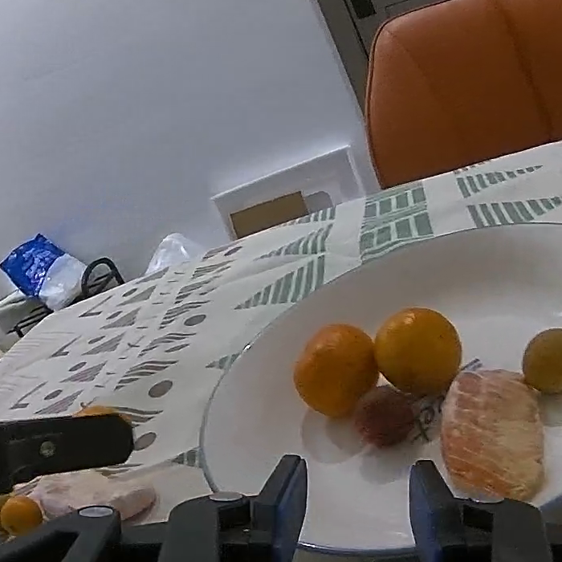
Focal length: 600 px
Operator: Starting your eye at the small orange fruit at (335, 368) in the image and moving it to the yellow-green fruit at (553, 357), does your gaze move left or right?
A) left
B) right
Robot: B)
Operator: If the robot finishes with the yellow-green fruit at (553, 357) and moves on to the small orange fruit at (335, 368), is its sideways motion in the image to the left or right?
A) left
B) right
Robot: A)
